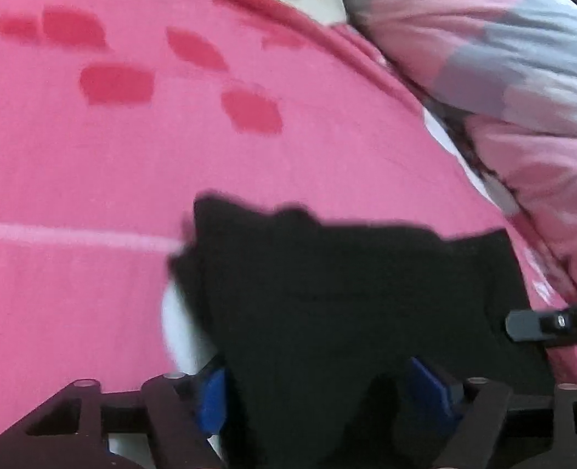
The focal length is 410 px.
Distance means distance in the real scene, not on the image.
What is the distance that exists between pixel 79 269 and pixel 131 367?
0.039 metres

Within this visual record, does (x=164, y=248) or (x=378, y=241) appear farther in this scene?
(x=378, y=241)

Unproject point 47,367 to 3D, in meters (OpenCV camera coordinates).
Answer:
(-0.074, 0.039, 0.106)

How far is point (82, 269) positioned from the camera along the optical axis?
132 mm

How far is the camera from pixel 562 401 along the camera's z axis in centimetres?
7.2

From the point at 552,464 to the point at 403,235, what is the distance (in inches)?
6.56

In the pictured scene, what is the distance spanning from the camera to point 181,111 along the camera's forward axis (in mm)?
216

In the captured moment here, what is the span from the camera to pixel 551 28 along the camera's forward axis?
0.344 meters

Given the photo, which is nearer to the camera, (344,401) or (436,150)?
(344,401)

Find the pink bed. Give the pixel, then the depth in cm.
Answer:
[24,150], 14.3 cm

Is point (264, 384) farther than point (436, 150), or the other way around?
point (436, 150)

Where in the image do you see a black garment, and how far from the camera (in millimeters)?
(352, 287), 173 millimeters

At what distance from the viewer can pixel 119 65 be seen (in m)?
0.209

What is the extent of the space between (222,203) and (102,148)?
0.062 m

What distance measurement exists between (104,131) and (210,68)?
0.111 meters

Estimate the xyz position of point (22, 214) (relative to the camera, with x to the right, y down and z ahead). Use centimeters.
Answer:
(-9.8, -0.9, 12.8)

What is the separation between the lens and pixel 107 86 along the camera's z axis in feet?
0.635

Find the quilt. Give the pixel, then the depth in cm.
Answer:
(545,96), 35.9 cm

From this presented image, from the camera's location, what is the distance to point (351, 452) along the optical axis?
128mm

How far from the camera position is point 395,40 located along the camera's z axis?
0.465 metres
